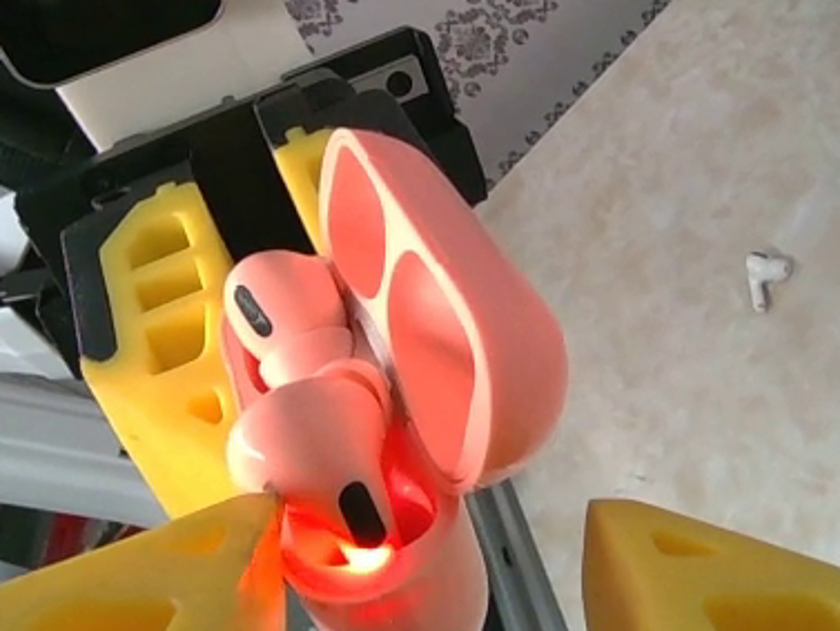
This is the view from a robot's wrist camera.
vertical end effector jog to the case in wrist frame = 1.0 inches up
the loose white earbud left-right relation to gripper = right
jaw tips to the case forward along the tool axis = 0.2 inches
end effector to the loose white earbud axial = 13.4 inches
